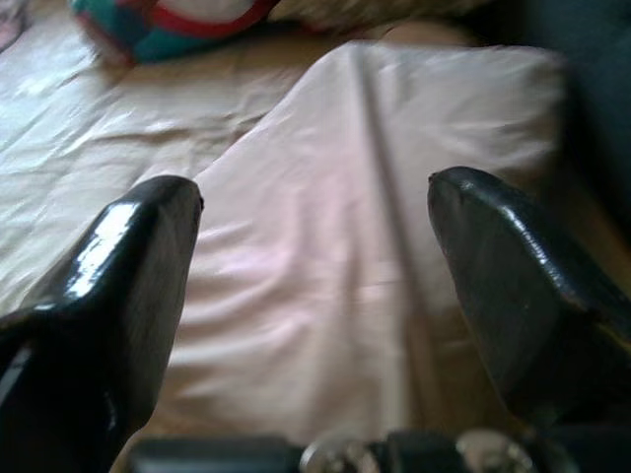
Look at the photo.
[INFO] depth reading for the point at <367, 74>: 0.528 meters
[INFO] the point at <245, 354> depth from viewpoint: 0.275 meters
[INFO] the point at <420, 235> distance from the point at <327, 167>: 0.140 meters
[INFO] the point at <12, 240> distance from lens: 0.564 meters
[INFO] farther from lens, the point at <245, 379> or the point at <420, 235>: the point at <420, 235>
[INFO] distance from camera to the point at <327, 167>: 0.415 meters
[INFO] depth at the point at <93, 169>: 0.659 meters
